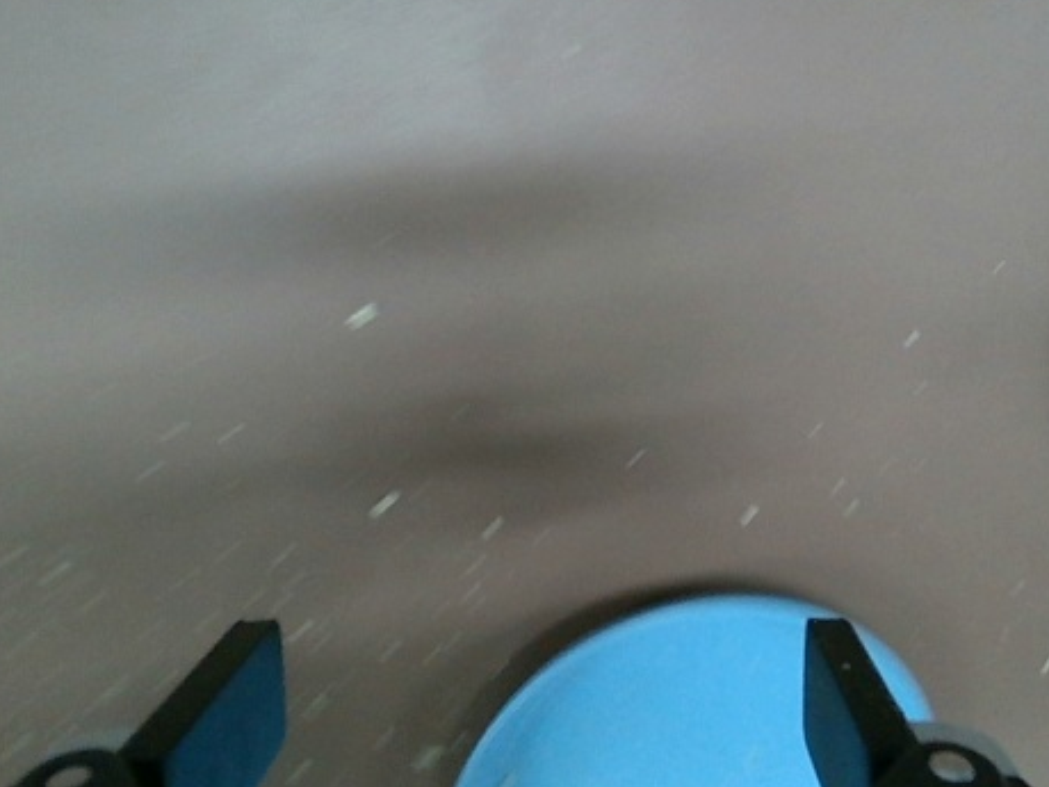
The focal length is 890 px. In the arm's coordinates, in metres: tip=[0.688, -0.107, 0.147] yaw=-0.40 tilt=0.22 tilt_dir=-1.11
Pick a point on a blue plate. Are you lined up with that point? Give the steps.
Blue plate: pixel (657, 733)
Spot straight below the gripper: (499, 377)
Gap right in the image ≈ 0.056 m
Gap up in the image ≈ -0.151 m
Image right, in the arm's axes = (cos(yaw), sin(yaw)) = (cos(-0.40), sin(-0.40)) = (0.921, -0.389)
Image up, in the arm's axes = (-sin(yaw), cos(yaw)) = (0.389, 0.921)
Move = gap right × image right + gap up × image up = 0.056 × (0.921, -0.389) + (-0.151) × (0.389, 0.921) = (-0.007, -0.161) m
New position = tip + move = (0.688, -0.107) + (-0.007, -0.161) = (0.681, -0.268) m
Length of the move = √((-0.007)² + (-0.161)²) = 0.161 m
Lined up (within 0.02 m)? 0.161 ≥ 0.02, so no
